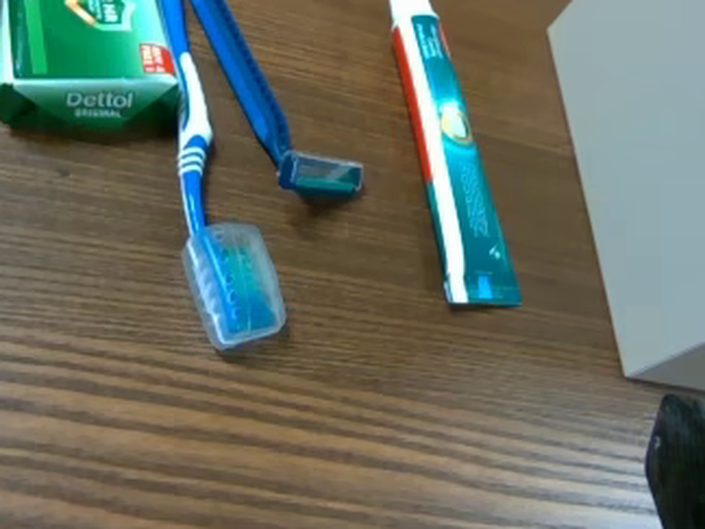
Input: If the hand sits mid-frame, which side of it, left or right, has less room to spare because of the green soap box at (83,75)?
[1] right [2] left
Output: [2] left
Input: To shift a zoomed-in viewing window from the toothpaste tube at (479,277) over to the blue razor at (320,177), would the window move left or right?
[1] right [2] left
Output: [2] left
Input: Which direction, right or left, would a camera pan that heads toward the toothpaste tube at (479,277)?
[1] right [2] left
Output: [1] right
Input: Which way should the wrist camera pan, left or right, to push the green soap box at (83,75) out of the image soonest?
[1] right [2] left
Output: [1] right
